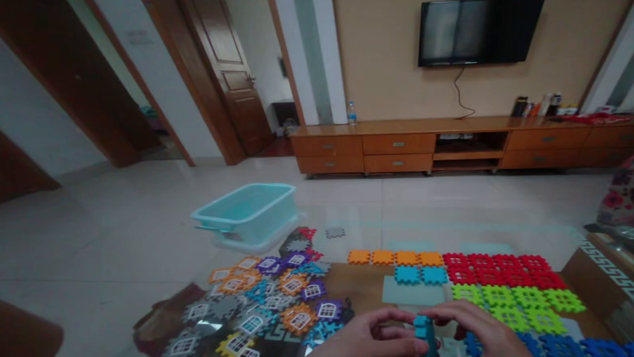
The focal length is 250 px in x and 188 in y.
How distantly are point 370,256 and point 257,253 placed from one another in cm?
30.3

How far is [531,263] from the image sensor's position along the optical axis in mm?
436

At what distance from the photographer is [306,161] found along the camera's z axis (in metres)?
2.049

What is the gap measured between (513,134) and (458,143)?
1.252ft

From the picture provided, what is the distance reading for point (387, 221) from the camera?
1833mm

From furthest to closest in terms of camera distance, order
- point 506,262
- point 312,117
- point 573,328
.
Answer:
point 312,117
point 573,328
point 506,262

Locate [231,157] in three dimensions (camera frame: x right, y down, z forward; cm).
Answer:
(-84.6, -25.8, 288.7)

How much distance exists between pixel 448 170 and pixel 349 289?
1.482 m

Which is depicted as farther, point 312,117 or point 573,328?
point 312,117

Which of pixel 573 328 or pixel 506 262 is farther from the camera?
pixel 573 328

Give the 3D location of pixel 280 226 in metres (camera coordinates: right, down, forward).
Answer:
(-0.101, 0.185, 0.734)

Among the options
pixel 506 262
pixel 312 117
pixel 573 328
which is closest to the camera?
pixel 506 262

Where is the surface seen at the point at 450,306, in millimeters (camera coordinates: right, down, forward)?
(152, 196, 242)

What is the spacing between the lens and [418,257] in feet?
1.711

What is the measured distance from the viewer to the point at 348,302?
75.9 cm

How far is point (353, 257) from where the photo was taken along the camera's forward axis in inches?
22.31

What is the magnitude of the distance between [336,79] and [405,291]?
193.0cm

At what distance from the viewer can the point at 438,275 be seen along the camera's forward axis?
46.2 cm

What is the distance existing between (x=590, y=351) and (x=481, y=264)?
23.3 cm

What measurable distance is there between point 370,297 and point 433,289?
334 millimetres

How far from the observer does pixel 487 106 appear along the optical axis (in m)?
1.822

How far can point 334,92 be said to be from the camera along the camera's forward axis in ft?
6.561
